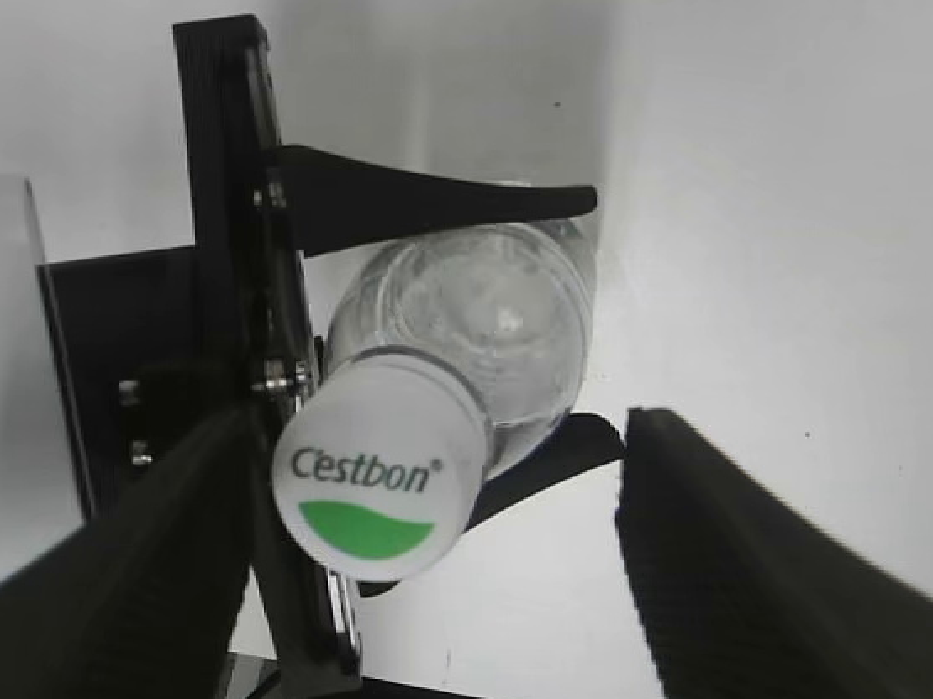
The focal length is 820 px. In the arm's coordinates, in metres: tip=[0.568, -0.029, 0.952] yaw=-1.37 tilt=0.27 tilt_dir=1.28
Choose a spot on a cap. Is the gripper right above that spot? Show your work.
Cap: pixel (379, 488)
Where the gripper would land: (437, 473)
Error right in the image ≈ -0.009 m
Error up in the image ≈ -0.002 m
Image right, in the arm's axes = (cos(yaw), sin(yaw)) = (cos(-1.37), sin(-1.37)) = (0.199, -0.980)
Image up, in the arm's axes = (-sin(yaw), cos(yaw)) = (0.980, 0.199)
Move = error right × image right + error up × image up = -0.009 × (0.199, -0.980) + (-0.002) × (0.980, 0.199) = (-0.004, 0.008) m
Goal = tip + move = (0.568, -0.029) + (-0.004, 0.008) = (0.564, -0.021) m
Distance to move = √((-0.004)² + 0.008²) = 0.009 m
Lined up (within 0.02 m)? 0.009 < 0.02, so yes
